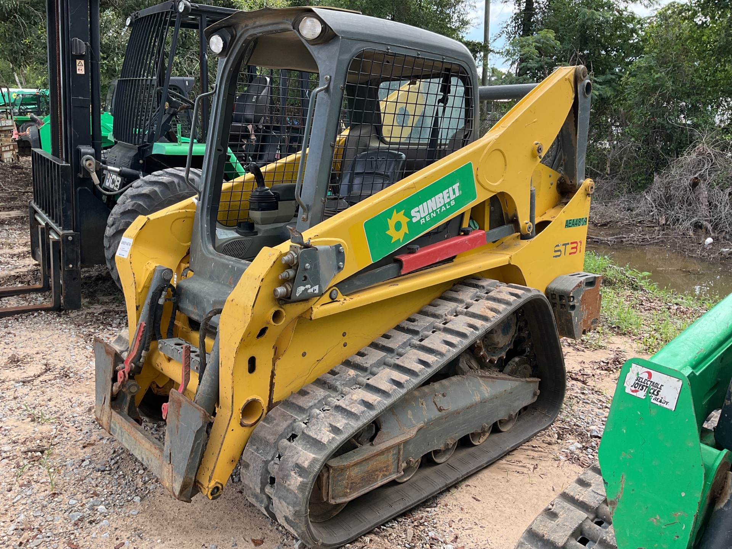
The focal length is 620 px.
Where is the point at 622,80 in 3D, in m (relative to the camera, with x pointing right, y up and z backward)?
(6.16, 4.67, -15.04)

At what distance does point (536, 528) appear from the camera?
2.23 meters

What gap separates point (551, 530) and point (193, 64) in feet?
42.3

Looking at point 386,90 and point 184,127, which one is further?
point 184,127

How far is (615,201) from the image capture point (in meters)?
14.2

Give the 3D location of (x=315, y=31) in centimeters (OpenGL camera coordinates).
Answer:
(-22, 108, -278)

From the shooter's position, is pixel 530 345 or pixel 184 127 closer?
pixel 530 345

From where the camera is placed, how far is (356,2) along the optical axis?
51.3 feet

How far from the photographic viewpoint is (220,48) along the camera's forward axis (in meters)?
3.33

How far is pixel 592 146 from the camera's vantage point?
15844 millimetres

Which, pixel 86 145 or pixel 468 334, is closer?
pixel 468 334

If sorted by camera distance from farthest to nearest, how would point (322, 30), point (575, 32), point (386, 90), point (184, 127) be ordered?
point (575, 32)
point (184, 127)
point (386, 90)
point (322, 30)

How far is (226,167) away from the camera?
534 cm

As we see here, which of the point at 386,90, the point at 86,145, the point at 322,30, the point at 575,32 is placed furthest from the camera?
the point at 575,32

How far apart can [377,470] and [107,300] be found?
4459 millimetres

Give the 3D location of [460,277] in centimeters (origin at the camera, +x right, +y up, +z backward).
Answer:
(52, -2, -346)

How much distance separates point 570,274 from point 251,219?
7.31 ft

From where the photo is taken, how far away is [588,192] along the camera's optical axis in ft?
14.4

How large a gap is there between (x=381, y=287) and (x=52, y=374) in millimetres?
2944

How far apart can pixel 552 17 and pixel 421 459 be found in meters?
16.8

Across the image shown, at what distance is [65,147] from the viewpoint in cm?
585

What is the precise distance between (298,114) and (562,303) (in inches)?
83.4

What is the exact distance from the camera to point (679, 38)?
564 inches
